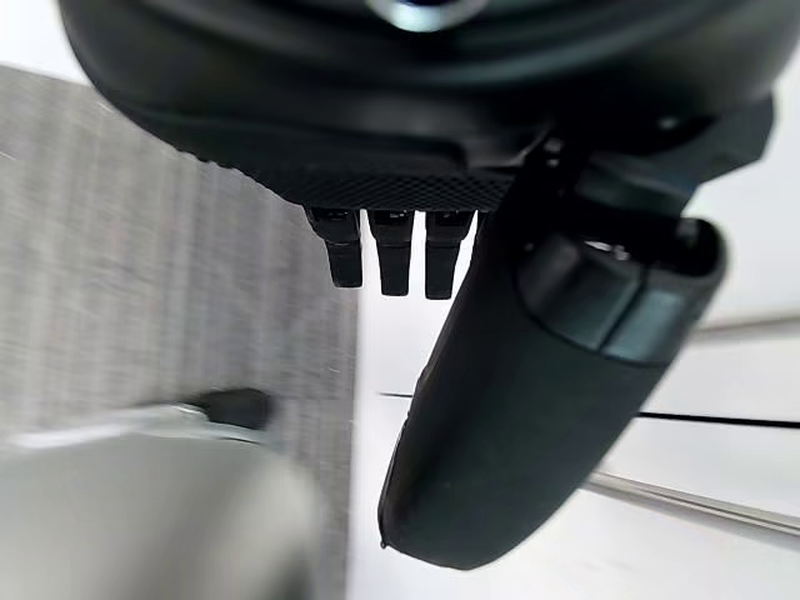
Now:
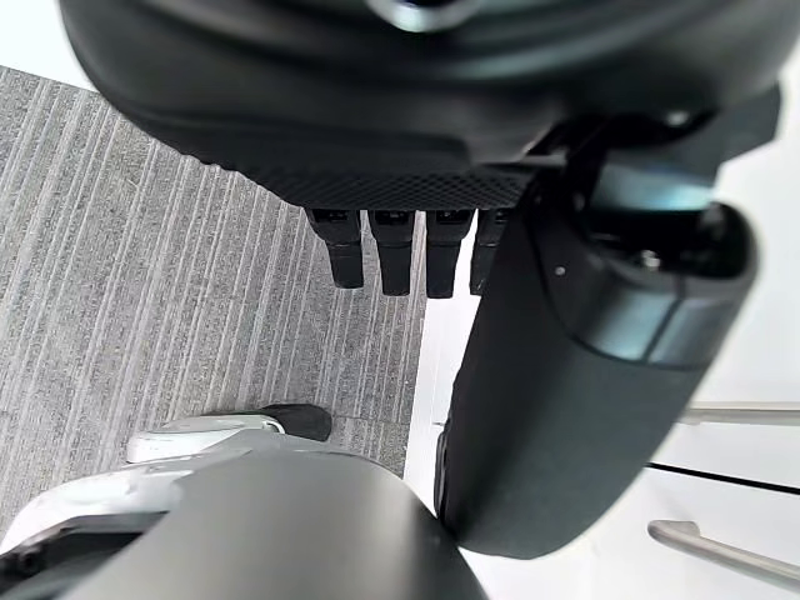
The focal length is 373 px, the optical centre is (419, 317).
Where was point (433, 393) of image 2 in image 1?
[373, 364]
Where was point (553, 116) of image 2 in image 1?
on the gripper
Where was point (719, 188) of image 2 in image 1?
hidden
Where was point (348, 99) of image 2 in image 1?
on the gripper
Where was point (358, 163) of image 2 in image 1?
on the gripper
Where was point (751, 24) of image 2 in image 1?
on the gripper
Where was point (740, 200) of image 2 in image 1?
hidden
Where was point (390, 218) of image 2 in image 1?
on the gripper
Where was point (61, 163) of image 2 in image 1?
out of view
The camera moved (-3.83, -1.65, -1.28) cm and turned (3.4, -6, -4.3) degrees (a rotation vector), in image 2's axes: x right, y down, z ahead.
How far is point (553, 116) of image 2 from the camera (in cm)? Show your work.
In image 1: it moves with the camera, so can't triangulate
Depth ≈ 4.6 cm
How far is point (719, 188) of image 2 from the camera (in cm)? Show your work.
In image 1: hidden, so can't triangulate
Depth ≈ 23.0 cm
